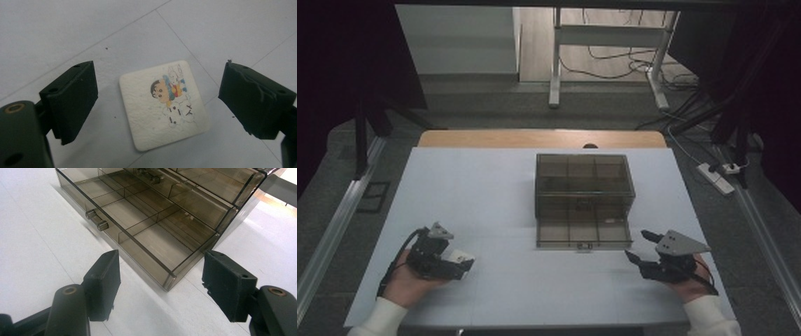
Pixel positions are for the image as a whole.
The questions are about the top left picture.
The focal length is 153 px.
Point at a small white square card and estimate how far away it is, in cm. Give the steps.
Position in the image: (163, 104)
Endpoints: (152, 67), (174, 141)
Size in the image = sqrt((174 - 152)**2 + (141 - 67)**2) = 77 px
True size ~ 5.9 cm
Distance from the camera = focal length * true size / size in the image = 153 * 5.9 / 77 = 11.7 cm
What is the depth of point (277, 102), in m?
0.062
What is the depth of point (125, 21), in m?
0.135
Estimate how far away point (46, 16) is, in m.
0.131
